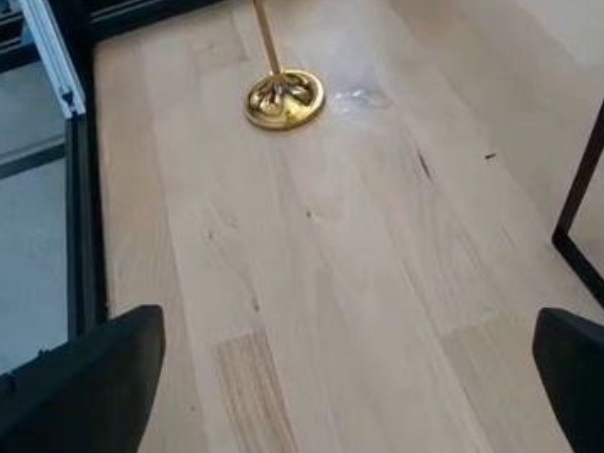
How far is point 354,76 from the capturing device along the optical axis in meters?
0.451

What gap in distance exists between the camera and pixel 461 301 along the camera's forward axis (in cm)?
31.9

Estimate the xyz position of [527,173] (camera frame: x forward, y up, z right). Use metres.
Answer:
(0.364, 0.035, 0.150)

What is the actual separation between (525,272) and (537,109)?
139 mm

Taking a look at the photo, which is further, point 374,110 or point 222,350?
point 374,110

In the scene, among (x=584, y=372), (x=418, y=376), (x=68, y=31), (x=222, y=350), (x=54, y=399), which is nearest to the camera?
(x=54, y=399)

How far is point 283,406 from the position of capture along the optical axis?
0.988 ft

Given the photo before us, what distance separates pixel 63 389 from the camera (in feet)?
0.230

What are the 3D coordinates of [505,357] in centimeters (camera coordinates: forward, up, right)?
(29.5, -7.1, 11.0)

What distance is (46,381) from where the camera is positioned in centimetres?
7.2

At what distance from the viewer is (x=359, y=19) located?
49.6cm

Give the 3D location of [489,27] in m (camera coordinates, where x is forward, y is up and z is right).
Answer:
(0.457, 0.165, 0.156)

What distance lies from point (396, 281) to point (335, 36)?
0.837ft

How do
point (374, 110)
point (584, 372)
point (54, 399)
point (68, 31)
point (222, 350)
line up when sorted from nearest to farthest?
point (54, 399), point (584, 372), point (222, 350), point (374, 110), point (68, 31)

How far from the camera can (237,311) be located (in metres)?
0.342

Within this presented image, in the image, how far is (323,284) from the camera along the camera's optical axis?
0.342 meters

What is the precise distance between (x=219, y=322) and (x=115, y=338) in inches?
10.14

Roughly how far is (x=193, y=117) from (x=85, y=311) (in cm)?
18.4

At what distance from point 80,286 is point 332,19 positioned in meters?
0.319

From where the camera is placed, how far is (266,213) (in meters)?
0.384

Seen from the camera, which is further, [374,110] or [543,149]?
[374,110]

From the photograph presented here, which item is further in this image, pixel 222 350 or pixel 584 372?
pixel 222 350

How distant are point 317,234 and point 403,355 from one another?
0.102m
